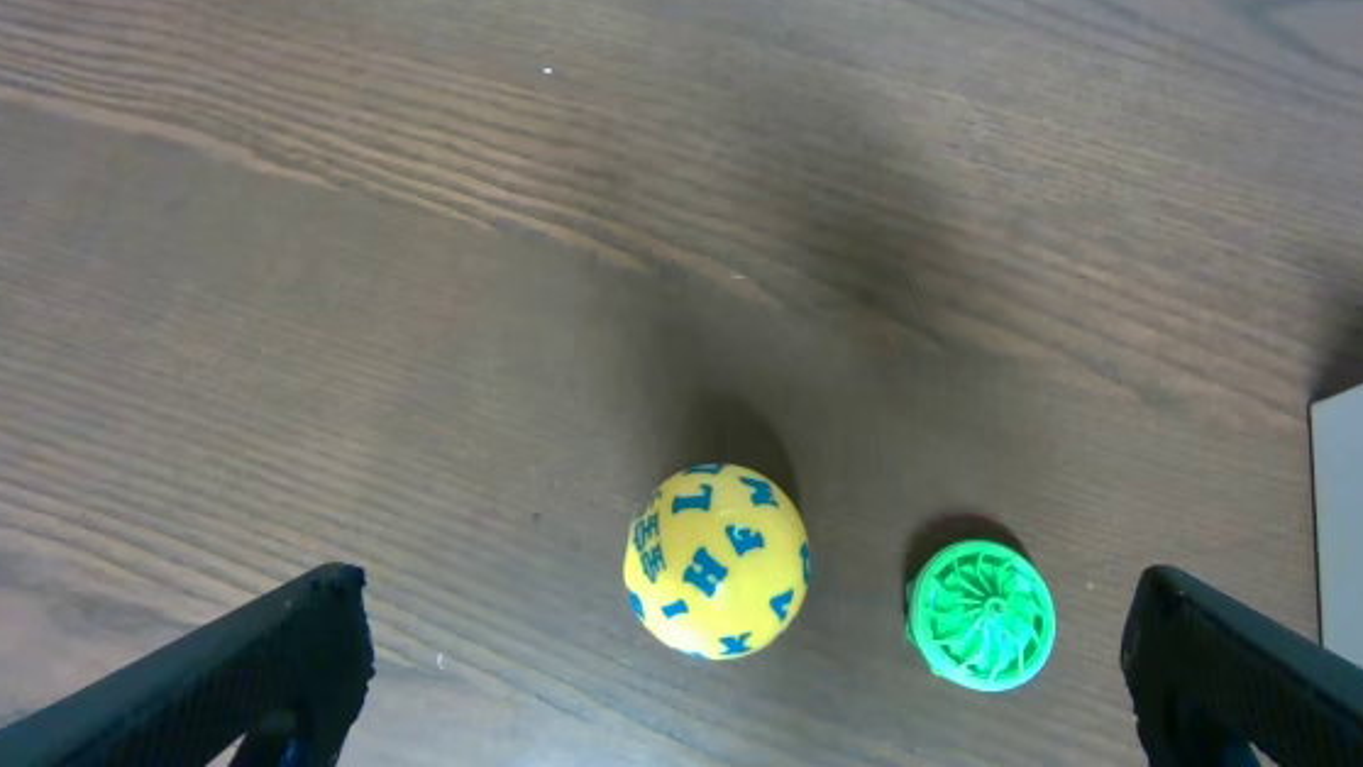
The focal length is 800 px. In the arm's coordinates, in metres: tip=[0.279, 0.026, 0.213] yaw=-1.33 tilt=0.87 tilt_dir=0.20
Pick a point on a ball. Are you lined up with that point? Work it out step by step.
Ball: pixel (716, 563)
Going straight down, the gripper lands at: (706, 647)
Offset right in the picture: about 0.003 m
Offset up in the picture: about 0.024 m
Picture right, in the arm's axes = (cos(yaw), sin(yaw)) = (cos(-1.33), sin(-1.33)) = (0.238, -0.971)
Picture up, in the arm's axes = (-sin(yaw), cos(yaw)) = (0.971, 0.238)
Move = offset right * picture right + offset up * picture up = 0.003 * (0.238, -0.971) + 0.024 * (0.971, 0.238) = (0.024, 0.003) m
Goal = tip + move = (0.279, 0.026) + (0.024, 0.003) = (0.303, 0.029) m
Length of the move = sqrt(0.024^2 + 0.003^2) = 0.024 m
Lined up (within 0.02 m)? 0.024 >= 0.02, so no
